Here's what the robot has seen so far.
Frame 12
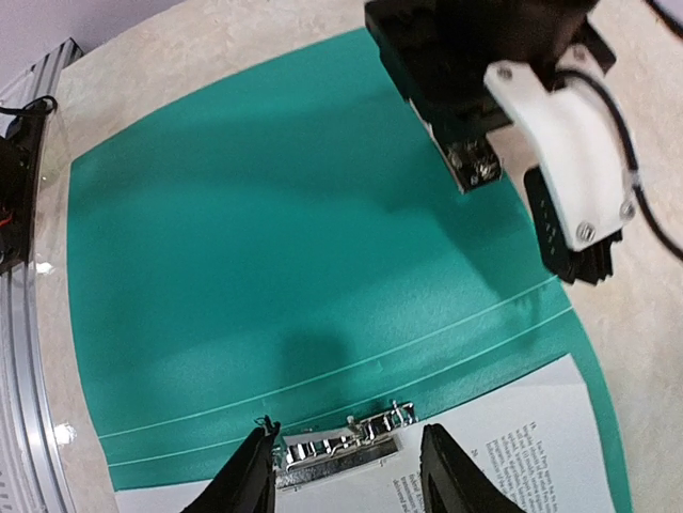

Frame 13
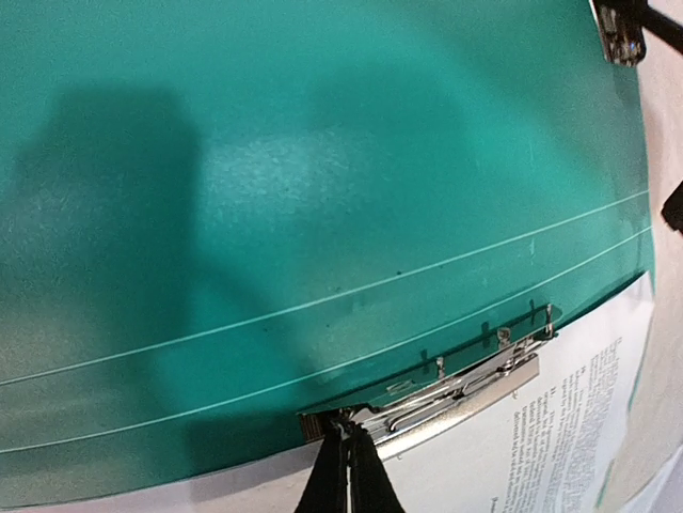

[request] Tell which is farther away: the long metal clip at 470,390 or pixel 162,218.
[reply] the long metal clip at 470,390
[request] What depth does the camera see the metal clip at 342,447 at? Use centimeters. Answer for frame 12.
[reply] approx. 17.7 centimeters
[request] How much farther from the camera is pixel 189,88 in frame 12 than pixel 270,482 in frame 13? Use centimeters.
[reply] 17.6 centimeters
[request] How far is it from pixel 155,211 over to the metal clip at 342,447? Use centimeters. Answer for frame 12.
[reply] approx. 19.7 centimeters
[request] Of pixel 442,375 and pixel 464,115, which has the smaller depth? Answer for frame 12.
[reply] pixel 464,115
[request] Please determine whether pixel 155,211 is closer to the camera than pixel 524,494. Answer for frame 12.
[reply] no
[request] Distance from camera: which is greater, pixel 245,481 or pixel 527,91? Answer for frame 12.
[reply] pixel 527,91
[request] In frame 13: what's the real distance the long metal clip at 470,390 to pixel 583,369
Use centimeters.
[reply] approx. 7.3 centimeters
